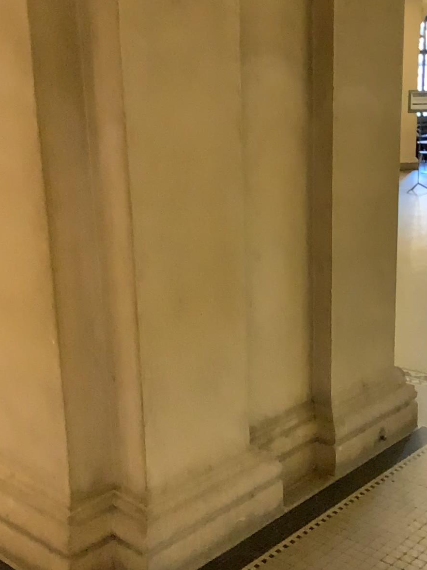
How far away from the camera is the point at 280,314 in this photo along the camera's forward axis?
126 inches

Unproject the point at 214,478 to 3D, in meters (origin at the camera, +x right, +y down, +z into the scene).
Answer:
(0.01, 0.71, 2.84)

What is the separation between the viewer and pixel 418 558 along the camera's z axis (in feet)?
8.79

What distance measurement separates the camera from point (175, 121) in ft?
8.23

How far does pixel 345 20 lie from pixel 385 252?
1064mm

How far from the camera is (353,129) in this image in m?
3.26

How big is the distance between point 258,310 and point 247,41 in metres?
1.02

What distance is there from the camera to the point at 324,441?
11.0ft

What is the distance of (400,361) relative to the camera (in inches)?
187

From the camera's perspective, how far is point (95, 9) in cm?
233

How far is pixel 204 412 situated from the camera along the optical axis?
2.81 meters

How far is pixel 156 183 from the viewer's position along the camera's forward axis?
2490 mm

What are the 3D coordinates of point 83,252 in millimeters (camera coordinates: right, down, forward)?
(-414, -103, 2506)

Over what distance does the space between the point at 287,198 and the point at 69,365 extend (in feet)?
3.77

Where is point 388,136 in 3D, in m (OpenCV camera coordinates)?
(0.79, -0.67, 3.44)

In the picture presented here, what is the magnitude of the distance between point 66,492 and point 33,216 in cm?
92

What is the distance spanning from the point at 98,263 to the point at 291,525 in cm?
127

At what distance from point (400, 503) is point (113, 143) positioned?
181 cm
